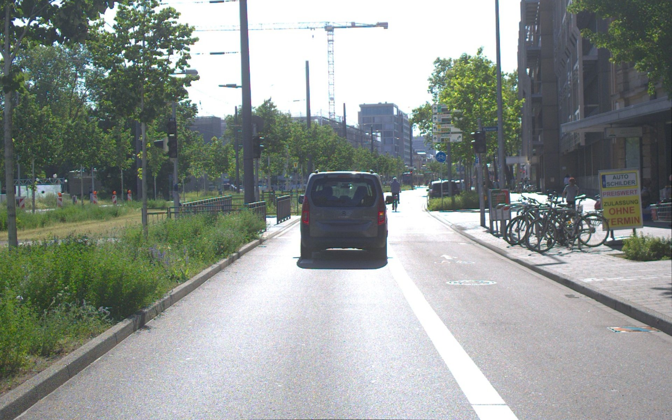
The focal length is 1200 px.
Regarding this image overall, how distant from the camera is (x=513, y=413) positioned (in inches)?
322

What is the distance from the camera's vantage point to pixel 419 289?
1753cm

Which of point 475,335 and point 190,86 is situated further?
point 190,86

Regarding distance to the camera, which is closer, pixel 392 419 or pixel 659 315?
pixel 392 419

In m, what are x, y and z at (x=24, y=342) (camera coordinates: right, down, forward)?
(-2.44, 1.07, 9.46)

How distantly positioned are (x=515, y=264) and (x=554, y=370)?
41.3 feet

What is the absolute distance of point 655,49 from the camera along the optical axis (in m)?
21.4

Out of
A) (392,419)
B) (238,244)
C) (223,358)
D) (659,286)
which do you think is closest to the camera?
(392,419)

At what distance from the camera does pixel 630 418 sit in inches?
318

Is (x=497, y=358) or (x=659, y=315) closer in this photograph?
(x=497, y=358)

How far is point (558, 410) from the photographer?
27.3 ft

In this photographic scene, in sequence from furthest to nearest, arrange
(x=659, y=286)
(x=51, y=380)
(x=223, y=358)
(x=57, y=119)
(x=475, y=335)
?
(x=57, y=119) > (x=659, y=286) > (x=475, y=335) > (x=223, y=358) > (x=51, y=380)

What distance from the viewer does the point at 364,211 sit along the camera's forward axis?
23.7 metres

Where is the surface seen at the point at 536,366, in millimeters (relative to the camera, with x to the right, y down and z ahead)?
(1747, 1376, 10352)

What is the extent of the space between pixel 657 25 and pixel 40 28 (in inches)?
451

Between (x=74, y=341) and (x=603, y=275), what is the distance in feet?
31.9

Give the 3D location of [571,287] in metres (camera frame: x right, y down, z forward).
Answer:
(3.51, 1.20, 17.69)

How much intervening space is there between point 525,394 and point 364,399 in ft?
4.06

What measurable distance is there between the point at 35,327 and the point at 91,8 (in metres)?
5.11

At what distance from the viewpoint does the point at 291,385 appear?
365 inches

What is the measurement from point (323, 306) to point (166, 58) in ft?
33.2

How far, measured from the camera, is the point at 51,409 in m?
8.11

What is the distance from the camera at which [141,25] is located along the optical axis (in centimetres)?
2304
